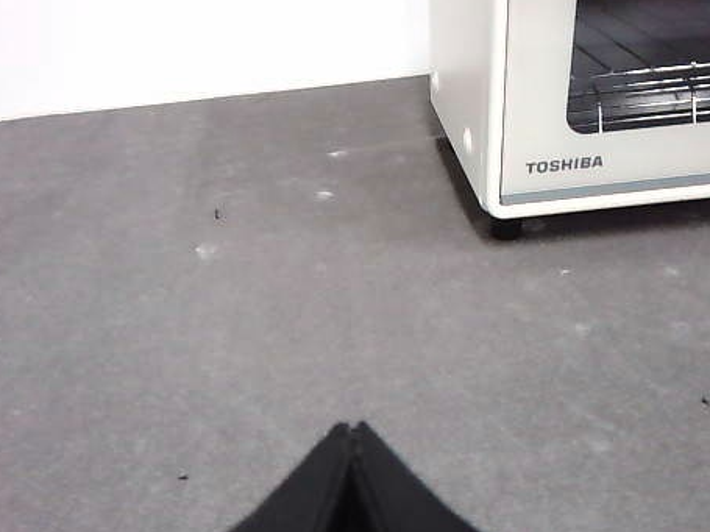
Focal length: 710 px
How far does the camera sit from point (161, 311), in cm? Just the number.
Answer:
39
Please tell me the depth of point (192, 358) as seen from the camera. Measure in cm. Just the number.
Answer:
35
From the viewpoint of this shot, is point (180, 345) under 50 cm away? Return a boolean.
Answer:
True
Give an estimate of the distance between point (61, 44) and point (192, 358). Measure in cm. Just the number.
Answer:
44
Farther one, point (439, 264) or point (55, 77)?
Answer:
point (55, 77)
